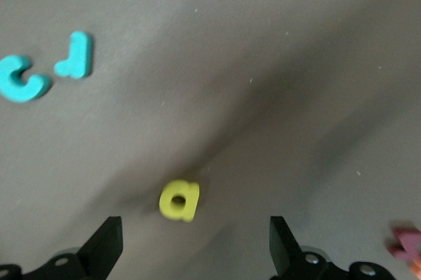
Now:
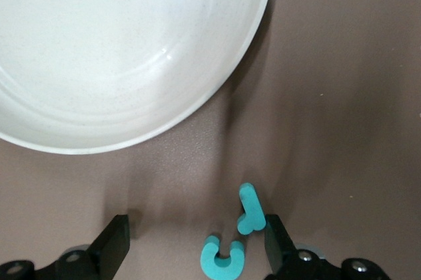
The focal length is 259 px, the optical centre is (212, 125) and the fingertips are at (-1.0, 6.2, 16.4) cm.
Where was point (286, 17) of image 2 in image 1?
out of view
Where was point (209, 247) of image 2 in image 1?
[9, 61]
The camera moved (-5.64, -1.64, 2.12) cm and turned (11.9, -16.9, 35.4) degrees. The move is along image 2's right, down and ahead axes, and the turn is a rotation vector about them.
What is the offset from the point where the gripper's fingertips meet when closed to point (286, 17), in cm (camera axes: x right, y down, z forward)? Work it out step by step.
In image 1: out of view, so can't triangulate
Depth by eye ≈ 14.6 cm
Right of the camera = (x − centre x) × depth / focal length = (286 − 212) × 14.6 / 259 = 4.2 cm
Down from the camera = (y − centre y) × depth / focal length = (17 − 125) × 14.6 / 259 = -6.1 cm
From the fingertips = (right, down, depth) − fingertips = (4.2, -6.1, 14.6) − (-1.0, 6.2, 16.4) = (5.2, -12.3, -1.8) cm
Between the fingers? no
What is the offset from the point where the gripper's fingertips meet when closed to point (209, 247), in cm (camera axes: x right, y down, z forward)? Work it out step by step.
In image 1: (9, 61)
Lens distortion: small
With the camera's turn undone = (9, 61) rotated by (-11.9, 16.9, -35.4) degrees = (122, 208)
Shift in x = 122 − 209 = -87 px
Pixels from centre = 122 − 212 = -90 px
Depth = (focal length × move right − pixels from centre × move ahead) / shift = (259 × (-5.64) − (-90) × 2.12) / (-87) = (-1460.76 − (-190.8)) / (-87) = -1269.96 / (-87) = 14.6 cm
Right of the camera = (x − centre x) × depth / focal length = (209 − 212) × 14.6 / 259 = -0.2 cm
Down from the camera = (y − centre y) × depth / focal length = (247 − 125) × 14.6 / 259 = 6.9 cm
From the fingertips = (right, down, depth) − fingertips = (-0.2, 6.9, 14.6) − (-1.0, 6.2, 16.4) = (0.8, 0.7, -1.8) cm
Between the fingers? yes
